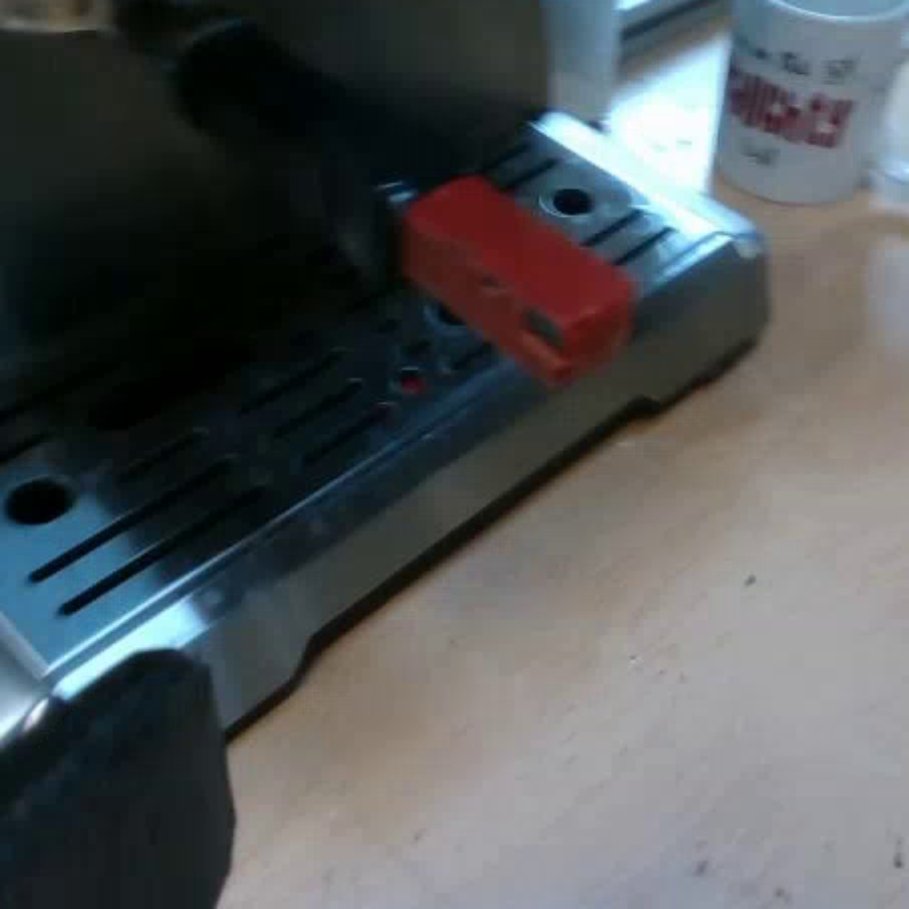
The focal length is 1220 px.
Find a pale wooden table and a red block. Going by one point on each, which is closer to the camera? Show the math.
Pale wooden table: pixel (841, 548), depth ≈ 43.5 cm
Red block: pixel (519, 276), depth ≈ 22.3 cm
Comparison: 22.3 < 43.5
Answer: red block
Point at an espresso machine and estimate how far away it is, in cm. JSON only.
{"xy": [177, 165], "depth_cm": 40.3}
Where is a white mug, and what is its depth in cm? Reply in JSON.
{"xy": [821, 75], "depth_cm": 53.0}
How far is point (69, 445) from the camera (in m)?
0.372
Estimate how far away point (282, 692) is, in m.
0.381
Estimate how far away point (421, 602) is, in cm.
40.7
